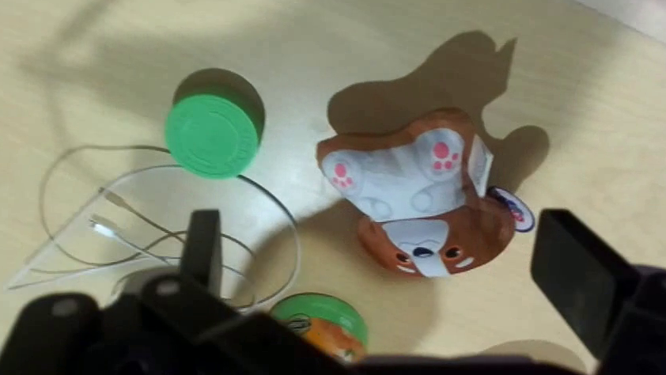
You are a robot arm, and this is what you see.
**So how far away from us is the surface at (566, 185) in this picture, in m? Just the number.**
0.424

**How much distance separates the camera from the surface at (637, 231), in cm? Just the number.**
43.9

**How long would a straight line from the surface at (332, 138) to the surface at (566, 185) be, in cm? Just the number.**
16.8

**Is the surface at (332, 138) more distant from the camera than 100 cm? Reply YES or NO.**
NO

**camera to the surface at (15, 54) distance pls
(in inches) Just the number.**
16.1

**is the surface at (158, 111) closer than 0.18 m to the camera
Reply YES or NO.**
NO

